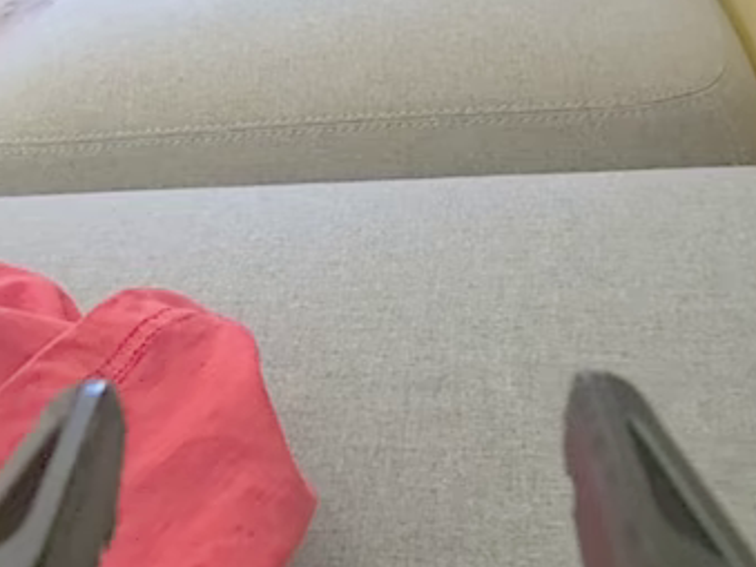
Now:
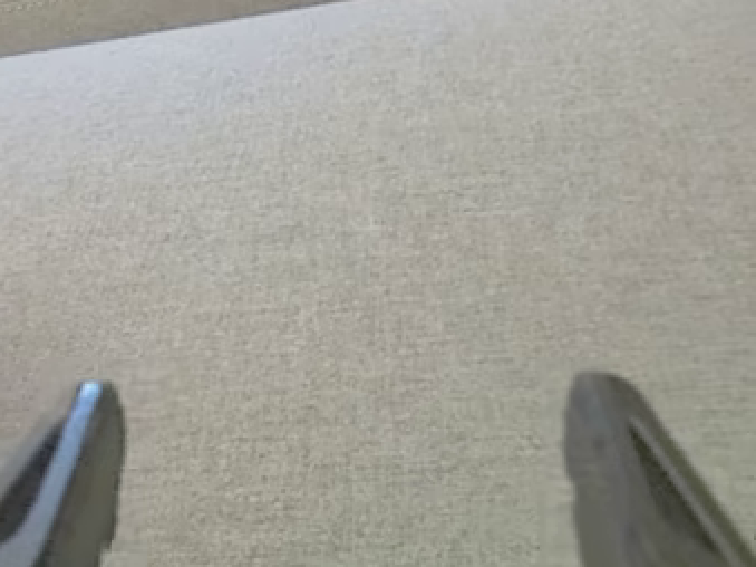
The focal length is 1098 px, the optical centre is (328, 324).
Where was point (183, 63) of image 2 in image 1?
[336, 219]
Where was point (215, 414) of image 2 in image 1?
[372, 533]
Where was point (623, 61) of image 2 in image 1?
[731, 267]
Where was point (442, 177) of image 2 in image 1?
[571, 351]
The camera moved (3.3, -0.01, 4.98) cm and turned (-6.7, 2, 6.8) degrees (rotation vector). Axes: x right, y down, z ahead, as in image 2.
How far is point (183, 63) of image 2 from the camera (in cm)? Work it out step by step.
Match in image 1: (336, 219)
Lens distortion: small
Without the rotation = (336, 219) rotated by (6.7, -2, -6.8) degrees = (277, 90)
Parallax in x = 277 - 183 = 94 px
Pixels from centre = 277 - 328 = -51 px
Depth = (focal length * move right - pixels from centre * move ahead) / parallax = (1098 * 3.3 - (-51) * 4.98) / 94 = (3623.4 - (-253.98)) / 94 = 3877.38 / 94 = 41.2 cm
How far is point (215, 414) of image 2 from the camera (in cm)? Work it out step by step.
Match in image 1: (372, 533)
Lens distortion: small
Without the rotation = (372, 533) rotated by (6.7, -2, -6.8) degrees = (350, 398)
Parallax in x = 350 - 215 = 135 px
Pixels from centre = 350 - 328 = 22 px
Depth = (focal length * move right - pixels from centre * move ahead) / parallax = (1098 * 3.3 - 22 * 4.98) / 135 = (3623.4 - 109.56) / 135 = 3513.84 / 135 = 26.0 cm
